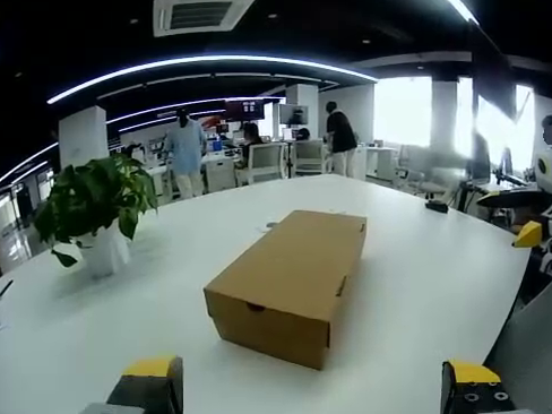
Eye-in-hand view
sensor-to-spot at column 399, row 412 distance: 0.15 m
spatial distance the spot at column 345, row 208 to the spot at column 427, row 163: 3.95 m
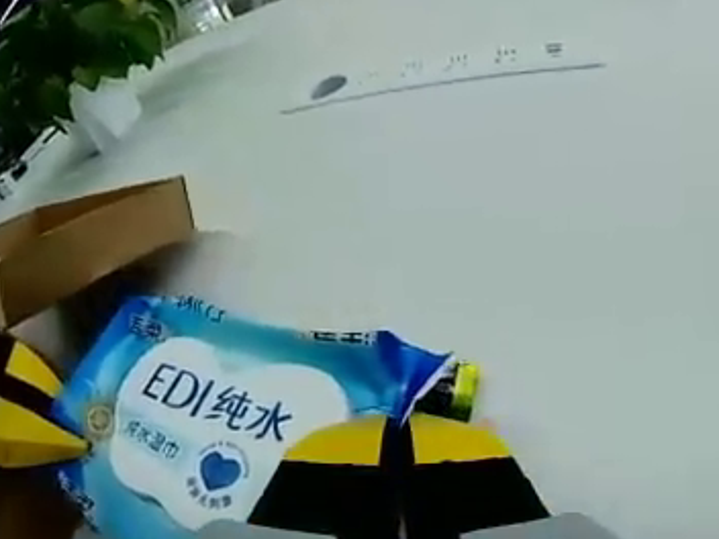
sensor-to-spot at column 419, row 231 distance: 0.22 m
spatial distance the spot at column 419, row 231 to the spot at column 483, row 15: 0.31 m
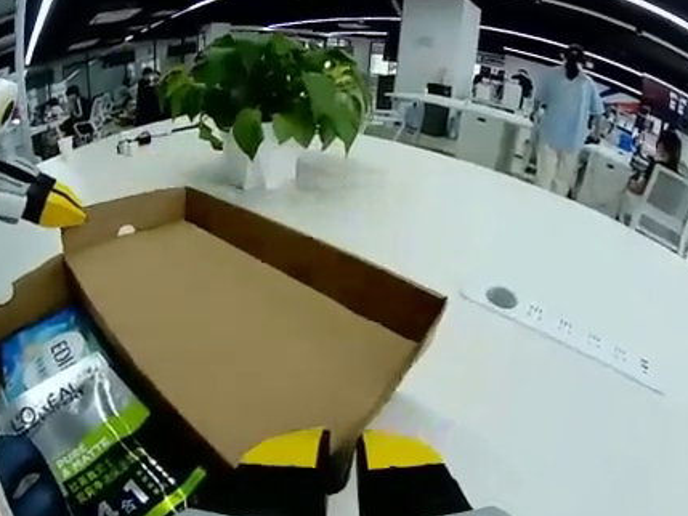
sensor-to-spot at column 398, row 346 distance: 0.20 m
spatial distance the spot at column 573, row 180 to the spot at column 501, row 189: 2.13 m
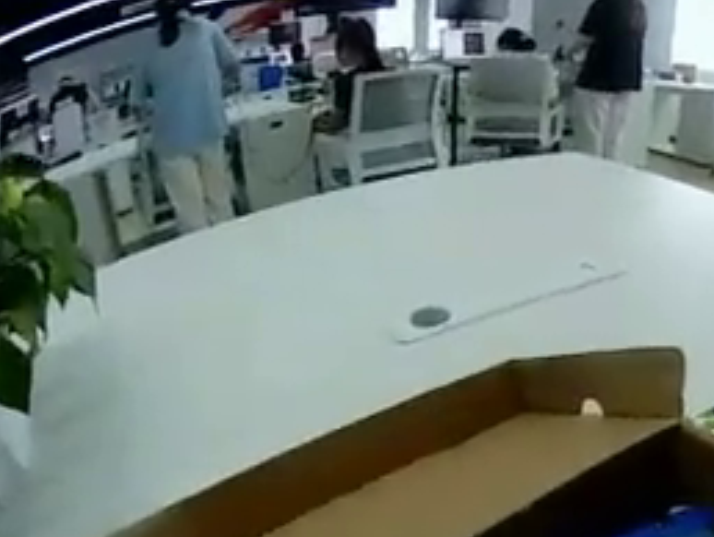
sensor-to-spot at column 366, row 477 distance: 0.35 m
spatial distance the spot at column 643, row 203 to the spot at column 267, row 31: 6.28 m
